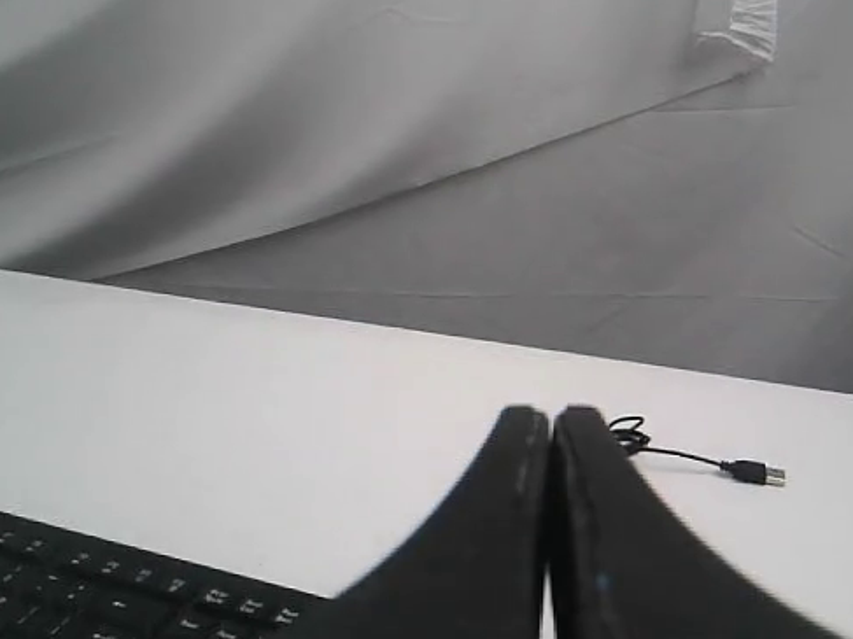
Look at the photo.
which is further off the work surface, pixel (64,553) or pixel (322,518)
pixel (64,553)

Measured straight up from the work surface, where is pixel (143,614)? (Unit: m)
0.027

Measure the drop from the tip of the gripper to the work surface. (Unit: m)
0.241

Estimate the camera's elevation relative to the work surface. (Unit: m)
0.316

